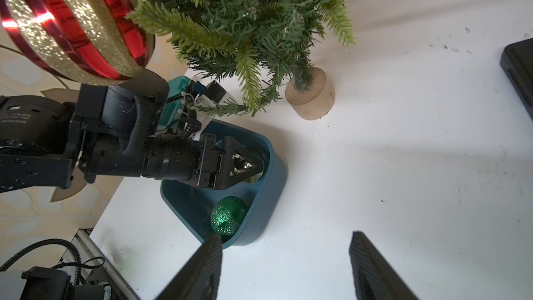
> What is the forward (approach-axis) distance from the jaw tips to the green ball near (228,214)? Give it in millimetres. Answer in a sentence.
The along-axis distance from the fingertips to the green ball near (228,214) works out to 165 mm.
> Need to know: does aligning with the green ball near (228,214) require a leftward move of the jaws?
yes
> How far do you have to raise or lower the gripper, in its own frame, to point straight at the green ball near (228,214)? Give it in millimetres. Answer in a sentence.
In gripper coordinates, the vertical correction needed to align with the green ball near (228,214) is 162 mm down.
